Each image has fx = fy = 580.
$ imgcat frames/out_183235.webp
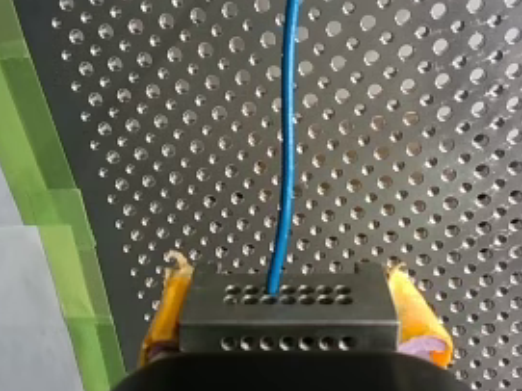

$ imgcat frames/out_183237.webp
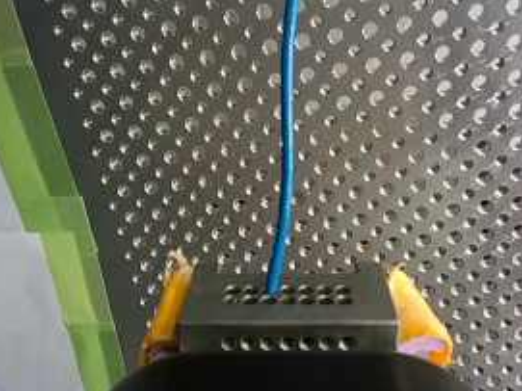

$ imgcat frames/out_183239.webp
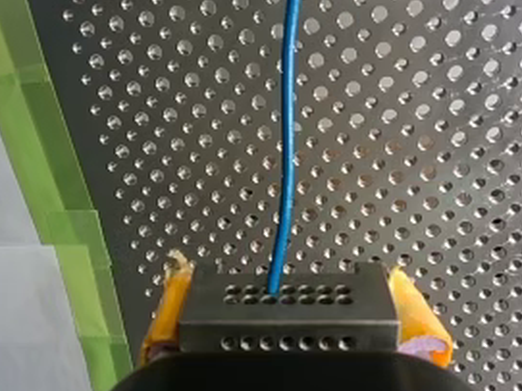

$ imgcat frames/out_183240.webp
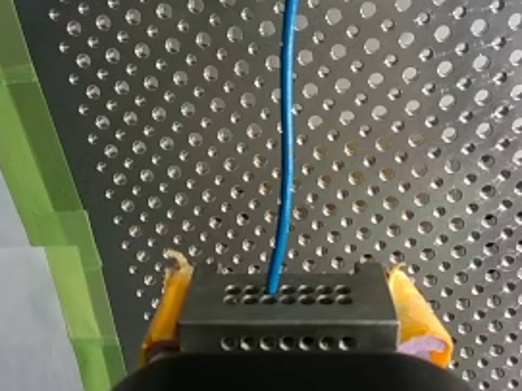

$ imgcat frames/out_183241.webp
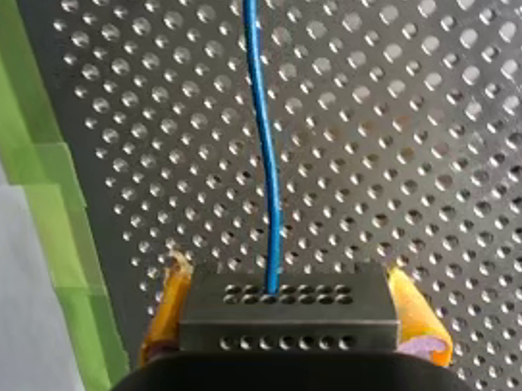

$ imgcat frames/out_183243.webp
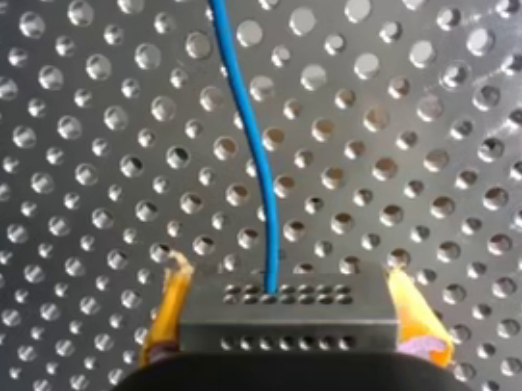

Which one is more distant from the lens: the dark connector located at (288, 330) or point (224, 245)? Point (224, 245)
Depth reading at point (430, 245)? Approx. 235mm
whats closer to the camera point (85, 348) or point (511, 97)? Point (511, 97)
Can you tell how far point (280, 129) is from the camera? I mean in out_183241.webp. Approx. 350mm
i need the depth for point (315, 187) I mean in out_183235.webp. Approx. 386mm
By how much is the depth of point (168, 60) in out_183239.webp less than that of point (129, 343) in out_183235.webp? 93mm
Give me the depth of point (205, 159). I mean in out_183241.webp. Approx. 366mm
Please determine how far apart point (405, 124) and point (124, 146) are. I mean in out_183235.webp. Approx. 187mm
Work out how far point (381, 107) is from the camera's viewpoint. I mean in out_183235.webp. Approx. 358mm
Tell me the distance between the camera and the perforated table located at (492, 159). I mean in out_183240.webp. Approx. 356mm
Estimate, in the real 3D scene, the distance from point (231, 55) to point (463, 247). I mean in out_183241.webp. Approx. 182mm
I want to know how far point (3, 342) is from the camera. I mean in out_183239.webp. Approx. 491mm
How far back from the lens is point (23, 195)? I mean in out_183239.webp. Approx. 426mm
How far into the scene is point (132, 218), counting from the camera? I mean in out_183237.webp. Approx. 419mm
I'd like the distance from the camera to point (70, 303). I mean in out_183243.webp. Approx. 267mm
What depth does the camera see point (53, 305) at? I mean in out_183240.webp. Approx. 454mm
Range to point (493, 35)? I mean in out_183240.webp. Approx. 329mm
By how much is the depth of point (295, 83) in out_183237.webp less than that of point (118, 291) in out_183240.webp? 78mm
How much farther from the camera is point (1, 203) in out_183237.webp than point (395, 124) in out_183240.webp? 68mm
